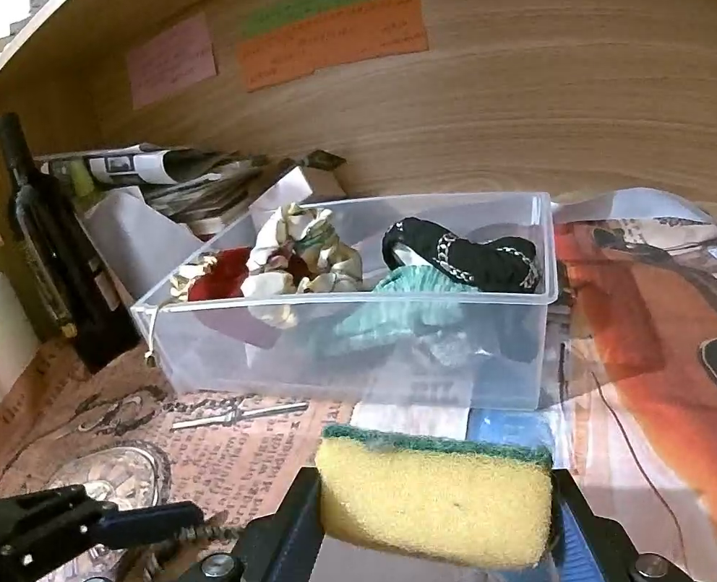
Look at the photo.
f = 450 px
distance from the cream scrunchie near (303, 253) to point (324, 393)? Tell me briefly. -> Best guess: 9.2 cm.
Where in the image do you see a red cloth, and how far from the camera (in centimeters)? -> (224, 271), 29.4 cm
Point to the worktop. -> (271, 441)
